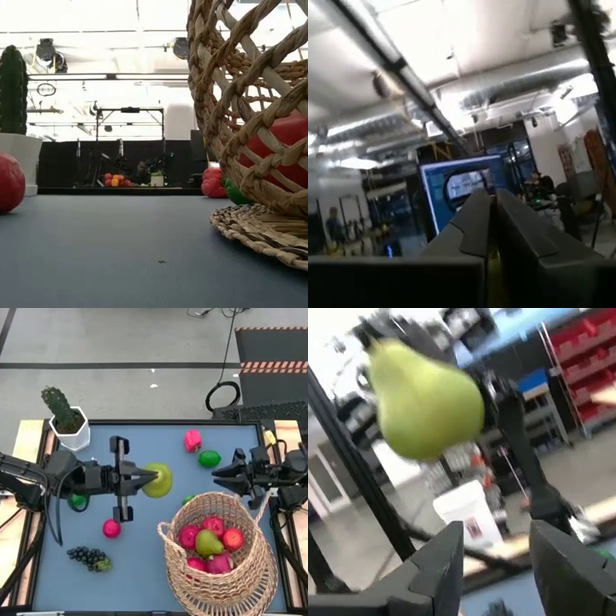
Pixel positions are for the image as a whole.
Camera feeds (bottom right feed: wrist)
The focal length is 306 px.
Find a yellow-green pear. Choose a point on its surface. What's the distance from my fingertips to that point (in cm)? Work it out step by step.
Where the fingertips would meet: at (495, 532), depth ≈ 10.9 cm
Yellow-green pear: at (425, 398), depth ≈ 20.4 cm
Ahead = object depth − fingertip depth = 20.4 − 10.9 = 9.5 cm
Right of the fingertips ≈ -3.8 cm
Down from the fingertips ≈ -7.3 cm
Total distance = √(ahead² + right² + down²) = √(9.5² + (-3.8)² + (-7.3)²) = 12.6 cm
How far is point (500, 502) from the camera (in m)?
3.35
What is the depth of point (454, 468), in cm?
283.7
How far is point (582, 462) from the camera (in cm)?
369.8
